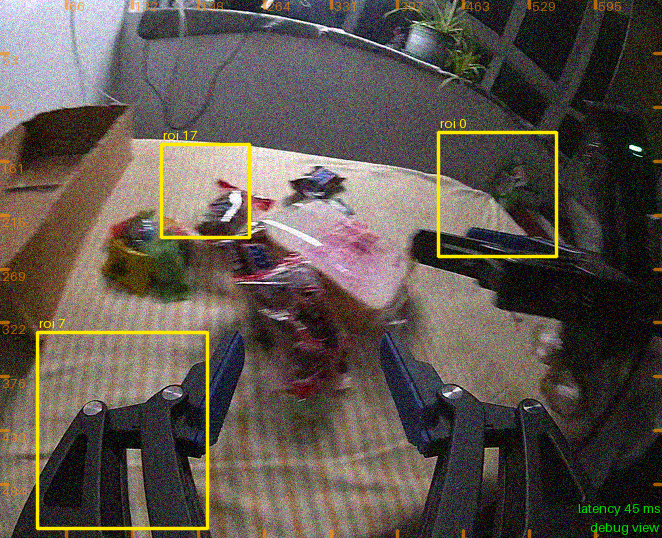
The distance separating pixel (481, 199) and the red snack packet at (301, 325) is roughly 45.6 centimeters.
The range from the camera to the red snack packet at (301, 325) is 14.4 centimeters.
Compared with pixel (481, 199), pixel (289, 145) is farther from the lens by 21.9 centimeters.
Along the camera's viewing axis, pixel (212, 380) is 8.0 centimeters out.
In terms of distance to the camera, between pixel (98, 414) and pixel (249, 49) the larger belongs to pixel (249, 49).
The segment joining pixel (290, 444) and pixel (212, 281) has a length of 11.9 centimeters.
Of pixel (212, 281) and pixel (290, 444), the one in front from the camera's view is pixel (290, 444).
